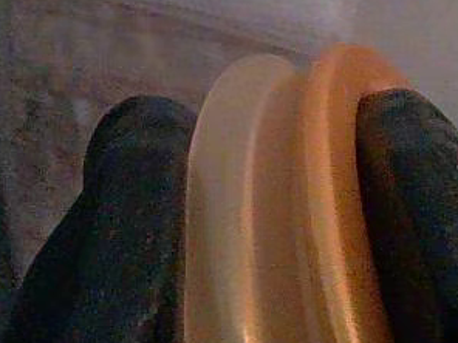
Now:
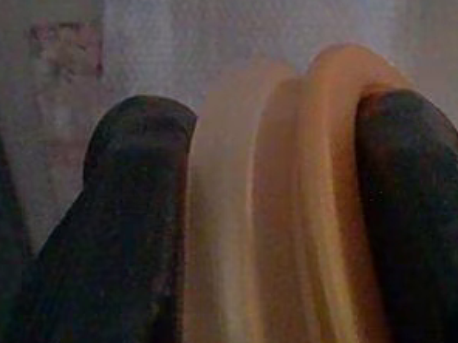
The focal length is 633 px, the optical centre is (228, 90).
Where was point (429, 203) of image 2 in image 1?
on the gripper
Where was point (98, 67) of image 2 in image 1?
out of view
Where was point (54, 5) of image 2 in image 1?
out of view
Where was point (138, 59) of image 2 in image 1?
out of view
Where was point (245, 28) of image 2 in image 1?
out of view
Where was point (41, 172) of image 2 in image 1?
[4, 13]
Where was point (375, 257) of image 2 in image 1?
on the gripper
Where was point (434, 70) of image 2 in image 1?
out of view
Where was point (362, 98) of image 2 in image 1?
on the gripper
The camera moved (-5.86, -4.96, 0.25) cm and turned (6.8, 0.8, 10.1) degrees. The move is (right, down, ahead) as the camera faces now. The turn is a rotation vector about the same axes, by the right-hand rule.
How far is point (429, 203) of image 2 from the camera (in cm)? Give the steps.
Match in image 1: it moves with the camera, so can't triangulate
Depth by eye ≈ 6.4 cm
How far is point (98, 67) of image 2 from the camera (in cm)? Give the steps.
Match in image 1: out of view, so can't triangulate
Depth by eye ≈ 67.7 cm
